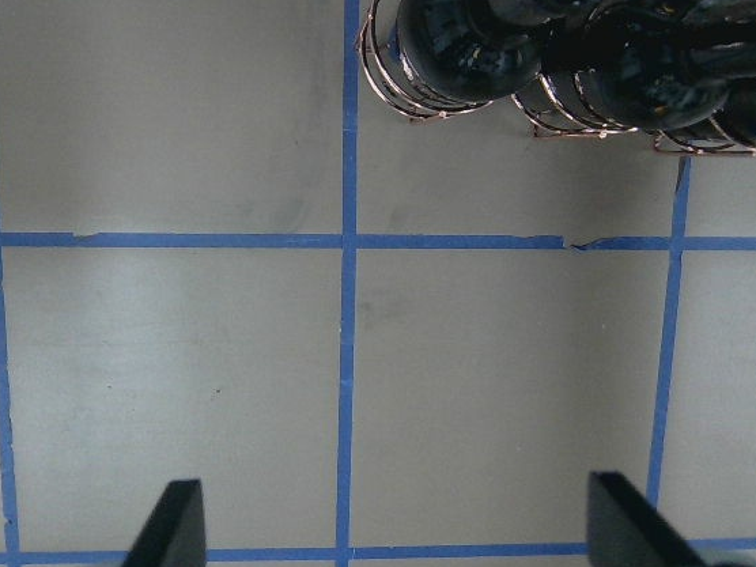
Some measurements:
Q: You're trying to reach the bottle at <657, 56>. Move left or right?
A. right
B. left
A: A
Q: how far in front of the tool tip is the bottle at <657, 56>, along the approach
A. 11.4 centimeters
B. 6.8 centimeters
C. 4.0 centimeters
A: A
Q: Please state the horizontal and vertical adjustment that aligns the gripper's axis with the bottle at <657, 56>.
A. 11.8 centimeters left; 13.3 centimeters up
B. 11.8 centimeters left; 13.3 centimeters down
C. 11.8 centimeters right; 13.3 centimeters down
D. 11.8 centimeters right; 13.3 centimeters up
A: D
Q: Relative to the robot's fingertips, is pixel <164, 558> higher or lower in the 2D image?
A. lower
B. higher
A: A
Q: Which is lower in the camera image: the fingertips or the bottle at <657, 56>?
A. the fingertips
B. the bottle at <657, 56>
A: A
